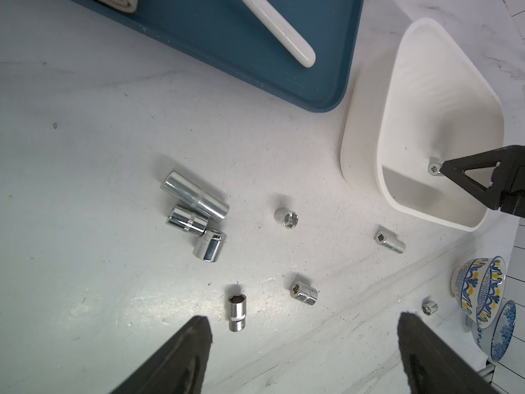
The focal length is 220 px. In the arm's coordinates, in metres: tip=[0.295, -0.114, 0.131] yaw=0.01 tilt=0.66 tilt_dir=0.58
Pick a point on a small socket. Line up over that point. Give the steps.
Small socket: at (301, 290)
Where the gripper would land: (222, 243)
Offset right in the image ≈ 0.070 m
Offset up in the image ≈ -0.054 m
Image right, in the arm's axes = (cos(yaw), sin(yaw)) = (cos(0.01), sin(0.01)) = (1.000, 0.010)
Image up, in the arm's axes = (-sin(yaw), cos(yaw)) = (-0.010, 1.000)
Move = offset right · image right + offset up · image up = 0.070 · (1.000, 0.010) + (-0.054) · (-0.010, 1.000) = (0.071, -0.053) m
Goal = tip + move = (0.295, -0.114) + (0.071, -0.053) = (0.366, -0.167) m
Length of the move = √(0.071² + (-0.053)²) = 0.089 m
Lined up already (within 0.02 m)? 0.089 ≥ 0.02, so no
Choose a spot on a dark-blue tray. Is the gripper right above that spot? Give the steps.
Dark-blue tray: at (215, 30)
Where the gripper would land: (222, 243)
Offset right in the image ≈ 0.001 m
Offset up in the image ≈ 0.156 m
Image right, in the arm's axes = (cos(yaw), sin(yaw)) = (cos(0.01), sin(0.01)) = (1.000, 0.010)
Image up, in the arm's axes = (-sin(yaw), cos(yaw)) = (-0.010, 1.000)
Move = offset right · image right + offset up · image up = 0.001 · (1.000, 0.010) + 0.156 · (-0.010, 1.000) = (-0.001, 0.156) m
Goal = tip + move = (0.295, -0.114) + (-0.001, 0.156) = (0.294, 0.042) m
Length of the move = √((-0.001)² + 0.156²) = 0.156 m
Lined up (within 0.02 m)? 0.156 ≥ 0.02, so no
